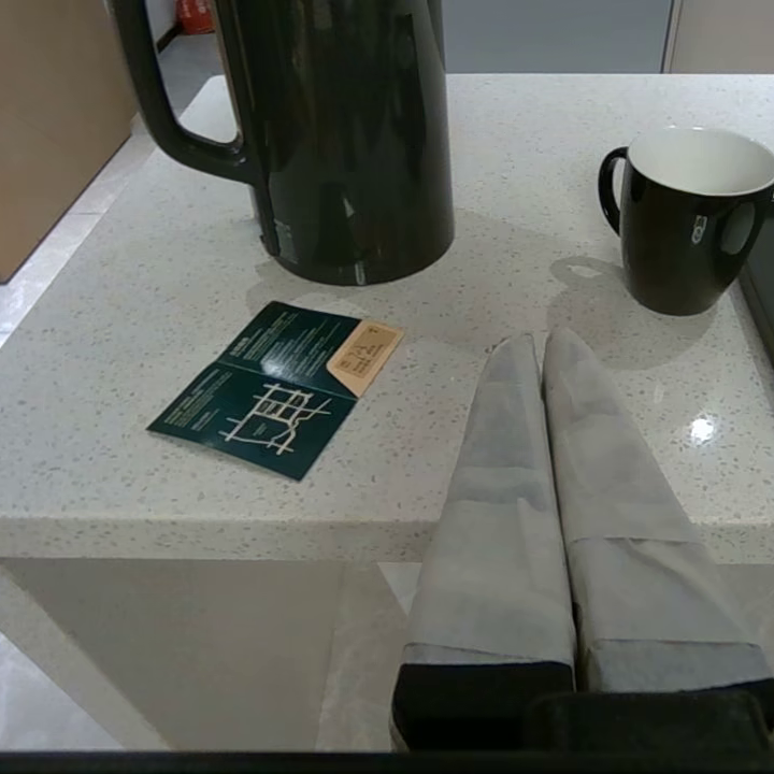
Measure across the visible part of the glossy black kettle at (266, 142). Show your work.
Real size ≈ 18.1 cm
Endpoints: (157, 142), (447, 142)
Apparent size = 447 − 157 = 290 px
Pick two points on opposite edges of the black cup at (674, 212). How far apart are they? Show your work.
Real size ≈ 11.9 cm
Endpoints: (640, 301), (707, 129)
Apparent size = √((707 − 640)² + (301 − 129)²) = 185 px
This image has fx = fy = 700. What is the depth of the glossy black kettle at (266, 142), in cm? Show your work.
Depth = focal length × real size ÷ apparent size = 700 × 18.1 ÷ 290 = 43.7 cm
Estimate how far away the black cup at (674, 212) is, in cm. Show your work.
Depth = focal length × real size ÷ apparent size = 700 × 11.9 ÷ 185 = 45.0 cm
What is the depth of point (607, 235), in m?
0.54
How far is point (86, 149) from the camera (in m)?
2.34
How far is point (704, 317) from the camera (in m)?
0.47
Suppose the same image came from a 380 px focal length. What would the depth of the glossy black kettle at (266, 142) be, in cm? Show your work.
Depth = focal length × real size ÷ apparent size = 380 × 18.1 ÷ 290 = 23.7 cm
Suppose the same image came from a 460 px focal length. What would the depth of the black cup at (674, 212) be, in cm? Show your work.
Depth = focal length × real size ÷ apparent size = 460 × 11.9 ÷ 185 = 29.6 cm
